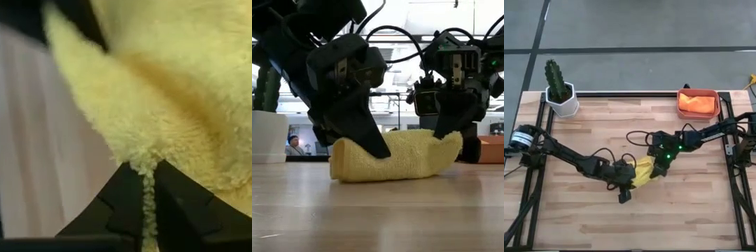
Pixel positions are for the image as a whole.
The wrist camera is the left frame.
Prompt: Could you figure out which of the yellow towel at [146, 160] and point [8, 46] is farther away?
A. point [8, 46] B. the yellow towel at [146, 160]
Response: A.

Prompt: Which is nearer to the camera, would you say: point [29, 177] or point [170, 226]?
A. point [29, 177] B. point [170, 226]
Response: B.

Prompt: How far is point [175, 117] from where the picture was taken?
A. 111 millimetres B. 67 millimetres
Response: A.

